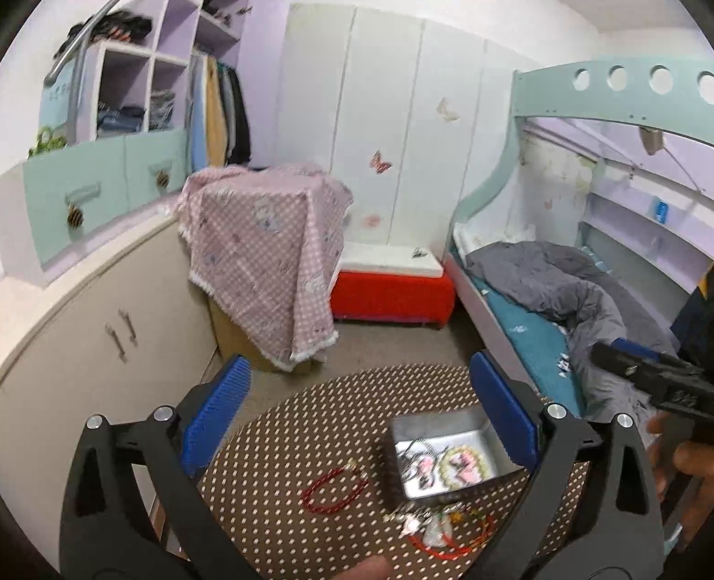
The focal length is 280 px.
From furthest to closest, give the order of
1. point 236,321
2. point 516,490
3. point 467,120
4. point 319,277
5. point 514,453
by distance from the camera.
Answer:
point 467,120 → point 236,321 → point 319,277 → point 516,490 → point 514,453

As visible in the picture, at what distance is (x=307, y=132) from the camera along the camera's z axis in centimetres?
133.3

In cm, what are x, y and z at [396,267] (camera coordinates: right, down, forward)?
(20.2, -11.8, 144.0)

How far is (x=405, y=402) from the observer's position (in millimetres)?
356

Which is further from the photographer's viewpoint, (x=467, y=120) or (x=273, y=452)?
(x=467, y=120)

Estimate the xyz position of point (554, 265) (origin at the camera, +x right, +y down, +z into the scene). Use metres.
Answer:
(1.073, -0.120, 1.254)

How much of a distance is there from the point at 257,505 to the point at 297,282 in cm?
75.5

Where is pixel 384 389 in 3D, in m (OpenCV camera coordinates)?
(0.038, 0.139, 0.374)

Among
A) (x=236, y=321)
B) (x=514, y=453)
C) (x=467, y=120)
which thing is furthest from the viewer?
(x=467, y=120)

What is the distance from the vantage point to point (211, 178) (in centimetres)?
87.7

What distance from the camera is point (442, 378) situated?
0.40m

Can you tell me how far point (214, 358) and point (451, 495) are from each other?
1222 mm

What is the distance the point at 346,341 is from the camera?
147.0cm

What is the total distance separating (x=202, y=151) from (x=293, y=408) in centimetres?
101.2

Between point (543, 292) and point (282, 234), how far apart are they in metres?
1.10

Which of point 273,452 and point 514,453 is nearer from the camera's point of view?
point 514,453

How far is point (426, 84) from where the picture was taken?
120.3cm

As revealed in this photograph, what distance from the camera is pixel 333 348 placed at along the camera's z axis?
141.0 cm

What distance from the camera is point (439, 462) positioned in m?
0.28

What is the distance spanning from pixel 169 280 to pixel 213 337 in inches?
17.87

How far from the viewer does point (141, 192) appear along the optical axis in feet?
2.12

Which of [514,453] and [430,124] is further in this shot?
[430,124]

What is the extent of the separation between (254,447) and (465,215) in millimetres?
1634
